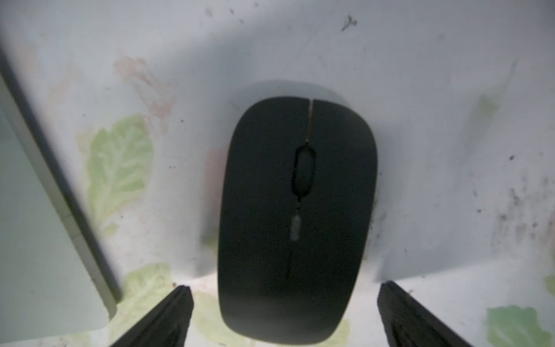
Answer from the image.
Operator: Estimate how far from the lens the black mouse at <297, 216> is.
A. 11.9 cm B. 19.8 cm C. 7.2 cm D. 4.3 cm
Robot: C
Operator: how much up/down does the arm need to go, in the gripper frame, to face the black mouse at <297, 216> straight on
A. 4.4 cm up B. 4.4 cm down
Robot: A
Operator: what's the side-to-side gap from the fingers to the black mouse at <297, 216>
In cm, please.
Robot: 0.6 cm right
